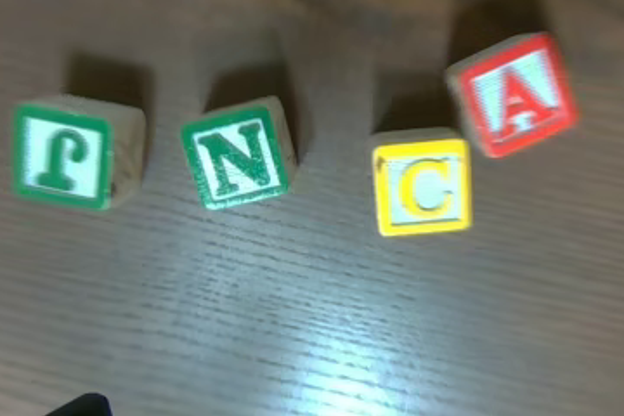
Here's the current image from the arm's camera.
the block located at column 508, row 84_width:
33 mm
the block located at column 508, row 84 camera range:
172 mm
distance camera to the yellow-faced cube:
178 mm
